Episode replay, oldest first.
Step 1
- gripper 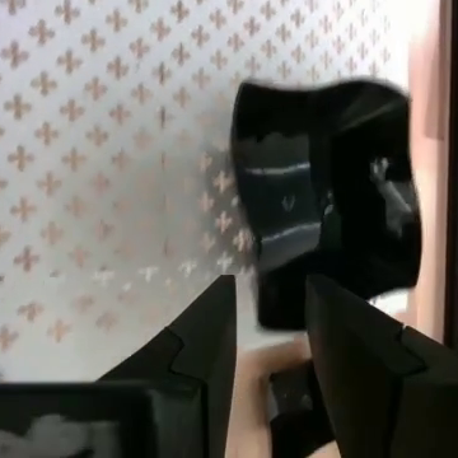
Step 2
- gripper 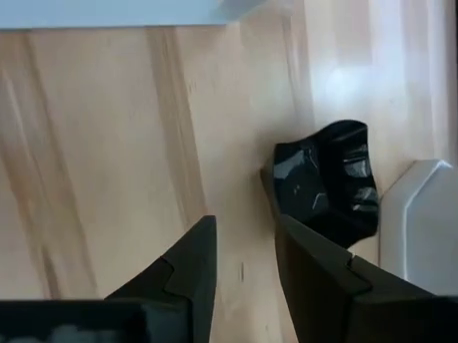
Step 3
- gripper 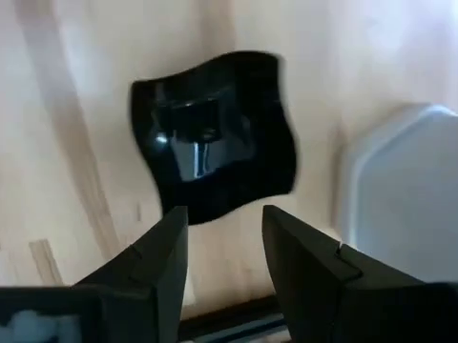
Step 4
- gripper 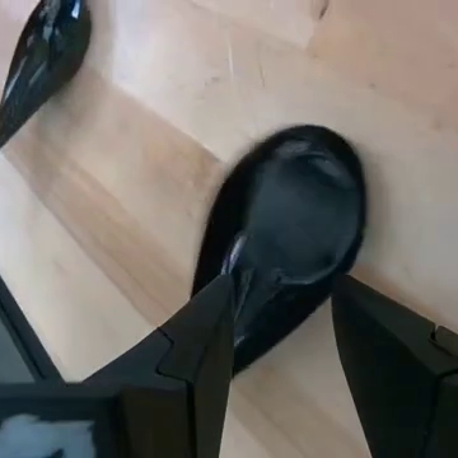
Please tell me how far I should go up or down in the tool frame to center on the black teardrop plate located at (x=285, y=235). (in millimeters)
10 mm up
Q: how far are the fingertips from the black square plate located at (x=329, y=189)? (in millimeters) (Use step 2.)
153 mm
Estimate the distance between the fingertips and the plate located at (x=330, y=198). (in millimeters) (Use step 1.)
69 mm
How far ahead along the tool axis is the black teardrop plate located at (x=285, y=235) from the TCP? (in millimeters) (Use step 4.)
17 mm
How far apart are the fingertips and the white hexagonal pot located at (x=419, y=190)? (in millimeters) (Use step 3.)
125 mm
